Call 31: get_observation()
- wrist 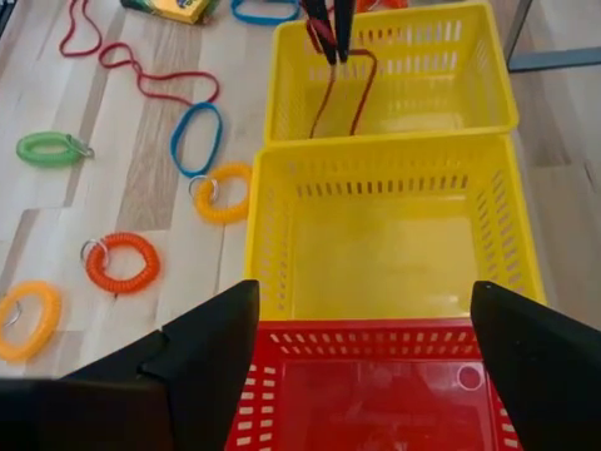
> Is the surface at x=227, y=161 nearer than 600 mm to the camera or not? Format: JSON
{"answer": true}
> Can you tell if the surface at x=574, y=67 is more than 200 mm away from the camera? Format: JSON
{"answer": true}
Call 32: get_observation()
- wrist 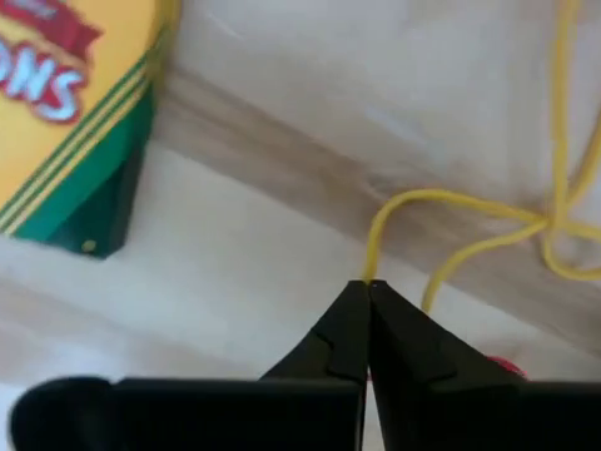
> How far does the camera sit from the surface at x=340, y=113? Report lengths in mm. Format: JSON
{"answer_mm": 101}
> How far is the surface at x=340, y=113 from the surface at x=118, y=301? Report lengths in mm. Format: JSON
{"answer_mm": 81}
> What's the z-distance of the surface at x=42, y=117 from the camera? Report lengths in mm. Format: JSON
{"answer_mm": 90}
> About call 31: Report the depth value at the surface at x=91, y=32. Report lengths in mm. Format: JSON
{"answer_mm": 433}
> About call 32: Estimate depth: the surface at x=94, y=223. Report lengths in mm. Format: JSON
{"answer_mm": 100}
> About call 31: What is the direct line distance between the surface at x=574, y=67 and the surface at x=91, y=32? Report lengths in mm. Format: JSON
{"answer_mm": 454}
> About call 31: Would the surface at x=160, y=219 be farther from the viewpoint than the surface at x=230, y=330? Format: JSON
{"answer": true}
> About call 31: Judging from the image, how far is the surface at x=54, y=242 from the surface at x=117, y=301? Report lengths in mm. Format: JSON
{"answer_mm": 81}
